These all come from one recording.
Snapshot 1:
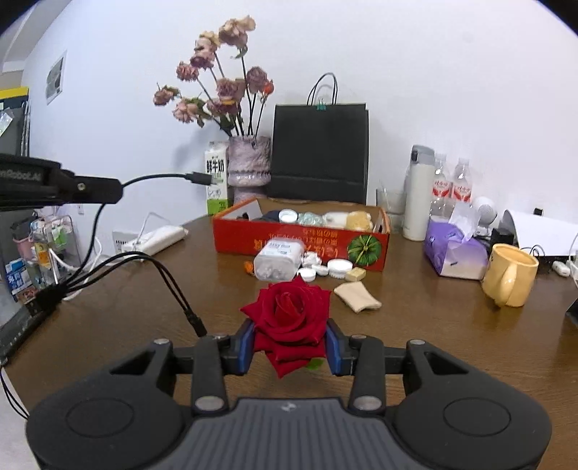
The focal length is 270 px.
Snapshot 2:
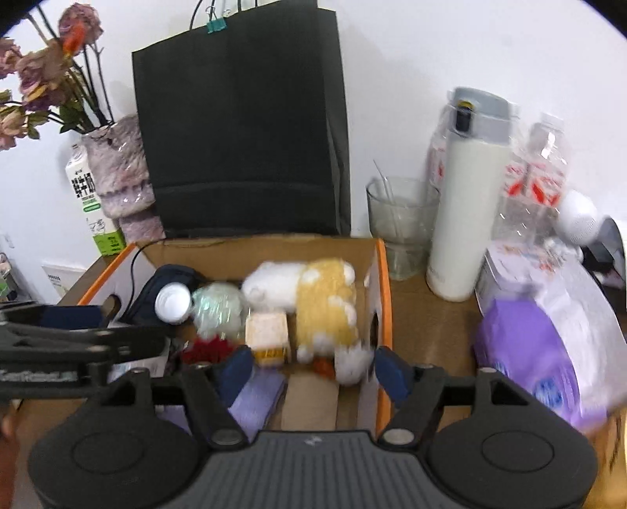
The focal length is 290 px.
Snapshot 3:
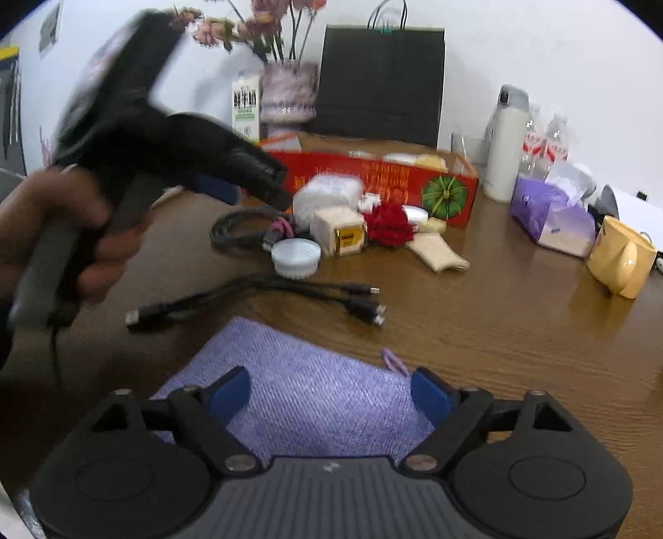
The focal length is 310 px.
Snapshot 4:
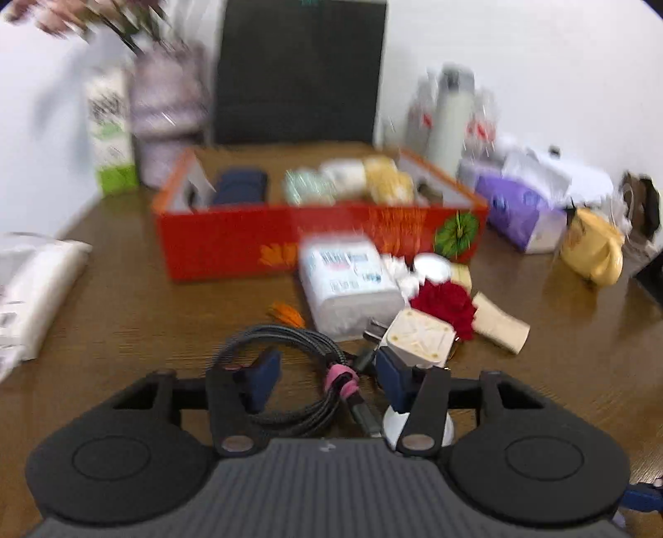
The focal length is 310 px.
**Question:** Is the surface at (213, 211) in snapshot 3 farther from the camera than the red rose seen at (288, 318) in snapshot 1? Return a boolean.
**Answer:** True

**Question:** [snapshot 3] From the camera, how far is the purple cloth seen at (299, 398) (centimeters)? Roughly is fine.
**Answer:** 16 cm.

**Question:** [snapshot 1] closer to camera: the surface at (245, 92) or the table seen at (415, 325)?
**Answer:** The table seen at (415, 325).

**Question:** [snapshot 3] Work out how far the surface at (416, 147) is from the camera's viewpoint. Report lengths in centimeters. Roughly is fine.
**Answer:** 51 cm.

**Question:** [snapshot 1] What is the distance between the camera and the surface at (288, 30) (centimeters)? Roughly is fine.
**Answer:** 60 cm.

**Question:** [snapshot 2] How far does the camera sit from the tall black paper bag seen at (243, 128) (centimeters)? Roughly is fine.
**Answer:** 26 cm.

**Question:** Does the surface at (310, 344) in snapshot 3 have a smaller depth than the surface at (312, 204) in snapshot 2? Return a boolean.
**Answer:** True

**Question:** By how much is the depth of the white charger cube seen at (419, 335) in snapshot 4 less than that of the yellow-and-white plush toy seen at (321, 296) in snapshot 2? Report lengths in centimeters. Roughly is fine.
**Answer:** 8 cm.

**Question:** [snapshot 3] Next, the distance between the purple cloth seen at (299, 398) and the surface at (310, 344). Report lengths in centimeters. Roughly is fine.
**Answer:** 4 cm.

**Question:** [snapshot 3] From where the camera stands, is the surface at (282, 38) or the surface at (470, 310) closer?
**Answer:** The surface at (470, 310).

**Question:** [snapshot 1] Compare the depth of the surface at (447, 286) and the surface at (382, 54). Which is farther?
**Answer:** The surface at (382, 54).

